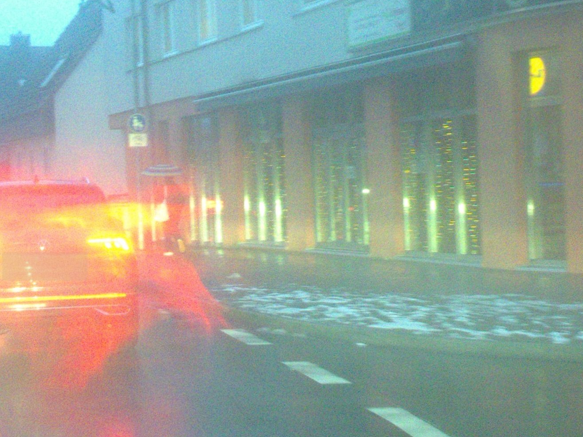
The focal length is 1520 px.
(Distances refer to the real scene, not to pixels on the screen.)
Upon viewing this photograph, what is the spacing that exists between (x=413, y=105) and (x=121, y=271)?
37.2 ft

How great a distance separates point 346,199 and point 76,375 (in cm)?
1404

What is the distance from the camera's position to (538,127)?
20.2 m

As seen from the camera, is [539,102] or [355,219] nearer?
[539,102]

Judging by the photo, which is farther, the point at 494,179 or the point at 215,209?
the point at 215,209

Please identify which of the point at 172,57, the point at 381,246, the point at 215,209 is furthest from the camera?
the point at 172,57

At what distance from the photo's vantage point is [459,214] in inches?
893

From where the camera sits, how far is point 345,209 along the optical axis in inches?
1062

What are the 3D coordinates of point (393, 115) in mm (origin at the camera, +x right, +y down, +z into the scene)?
(1624, -1647, 24334)

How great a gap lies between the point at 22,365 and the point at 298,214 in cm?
1576

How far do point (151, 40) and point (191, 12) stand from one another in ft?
13.8

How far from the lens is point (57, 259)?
13.3 meters

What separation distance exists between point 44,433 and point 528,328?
15.5 ft

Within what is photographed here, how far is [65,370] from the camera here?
13.2m

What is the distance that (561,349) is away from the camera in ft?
45.1

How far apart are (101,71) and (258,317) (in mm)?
34808

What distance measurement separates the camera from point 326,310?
636 inches

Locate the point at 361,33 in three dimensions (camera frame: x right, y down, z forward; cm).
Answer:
(116, -304, 2505)

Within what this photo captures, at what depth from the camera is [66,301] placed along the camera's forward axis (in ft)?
43.2

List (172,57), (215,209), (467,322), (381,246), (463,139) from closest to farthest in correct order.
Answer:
(467,322) < (463,139) < (381,246) < (215,209) < (172,57)

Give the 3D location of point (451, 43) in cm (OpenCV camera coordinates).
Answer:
(227, -247, 2153)

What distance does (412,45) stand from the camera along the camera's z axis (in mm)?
23271

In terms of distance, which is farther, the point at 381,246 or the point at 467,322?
the point at 381,246
